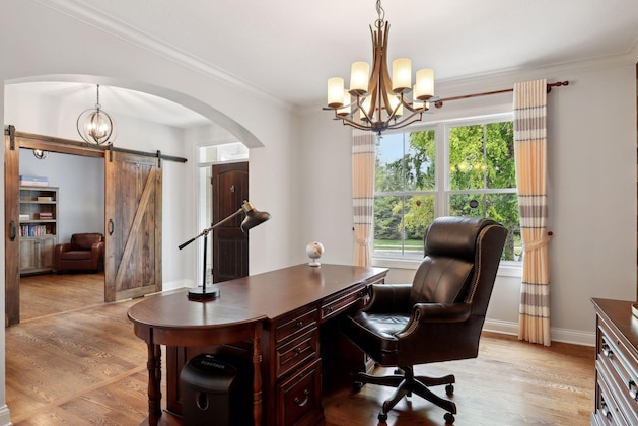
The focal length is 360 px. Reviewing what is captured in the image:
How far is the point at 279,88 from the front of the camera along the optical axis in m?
4.11

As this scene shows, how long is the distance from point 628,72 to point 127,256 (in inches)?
241

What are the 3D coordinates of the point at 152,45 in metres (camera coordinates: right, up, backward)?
(-1.33, 1.34, -2.88)

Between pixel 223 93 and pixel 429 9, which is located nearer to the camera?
pixel 429 9

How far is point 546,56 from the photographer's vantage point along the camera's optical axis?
3279mm

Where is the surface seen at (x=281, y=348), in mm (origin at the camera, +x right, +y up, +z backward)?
(-183, -660, -1760)

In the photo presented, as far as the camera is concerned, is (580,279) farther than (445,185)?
No

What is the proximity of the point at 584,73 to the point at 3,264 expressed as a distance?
15.7ft

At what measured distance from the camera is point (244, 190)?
537cm

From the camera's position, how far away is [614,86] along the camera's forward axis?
3267mm

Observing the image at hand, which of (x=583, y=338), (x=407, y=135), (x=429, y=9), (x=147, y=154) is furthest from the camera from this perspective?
(x=147, y=154)

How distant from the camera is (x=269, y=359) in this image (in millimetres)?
1698

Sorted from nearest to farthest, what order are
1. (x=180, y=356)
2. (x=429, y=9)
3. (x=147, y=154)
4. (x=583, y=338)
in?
(x=180, y=356), (x=429, y=9), (x=583, y=338), (x=147, y=154)

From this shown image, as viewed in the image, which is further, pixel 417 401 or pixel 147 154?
pixel 147 154

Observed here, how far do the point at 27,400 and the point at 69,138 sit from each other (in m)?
3.31

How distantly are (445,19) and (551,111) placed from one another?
5.32 feet

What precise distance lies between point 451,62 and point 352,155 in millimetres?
1487

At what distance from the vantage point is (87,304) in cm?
487

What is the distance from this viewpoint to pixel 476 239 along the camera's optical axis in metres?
2.25

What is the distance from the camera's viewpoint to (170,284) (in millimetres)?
5822

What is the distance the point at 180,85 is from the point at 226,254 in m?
3.00

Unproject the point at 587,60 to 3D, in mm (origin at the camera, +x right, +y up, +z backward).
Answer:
(2467, 1401, -3318)

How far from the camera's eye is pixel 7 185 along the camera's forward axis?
400 centimetres
